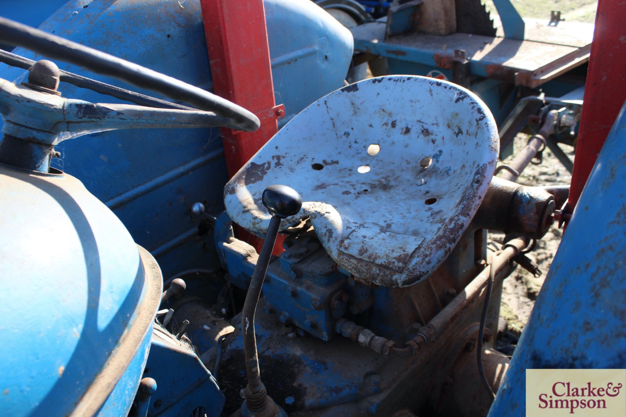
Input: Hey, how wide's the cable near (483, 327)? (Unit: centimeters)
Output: 0.8 cm
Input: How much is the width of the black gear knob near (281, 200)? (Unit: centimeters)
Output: 4.6 cm
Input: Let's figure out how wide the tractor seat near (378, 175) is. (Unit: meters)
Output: 0.406 m
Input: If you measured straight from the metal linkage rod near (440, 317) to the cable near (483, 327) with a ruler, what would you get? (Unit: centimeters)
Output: 8.3 cm
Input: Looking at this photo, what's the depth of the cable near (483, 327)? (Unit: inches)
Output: 45.2 in
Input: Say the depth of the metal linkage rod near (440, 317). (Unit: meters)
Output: 1.112 m
